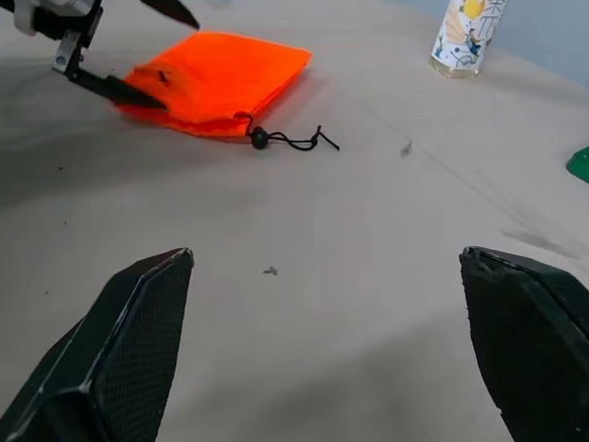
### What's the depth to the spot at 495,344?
8.2 centimetres

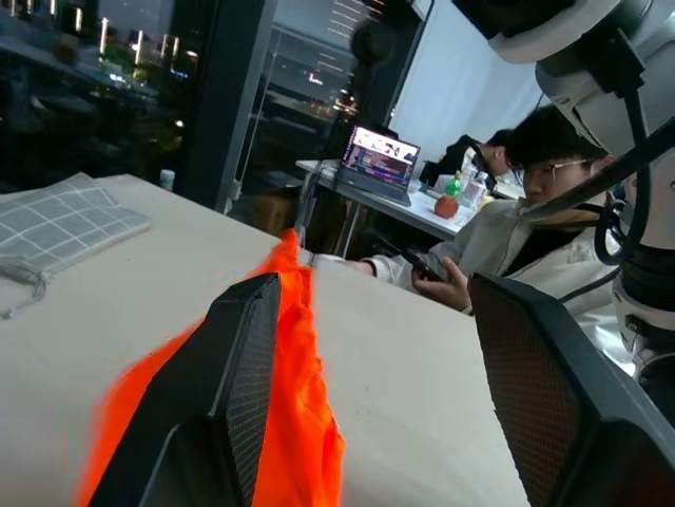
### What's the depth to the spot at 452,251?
111.0 centimetres

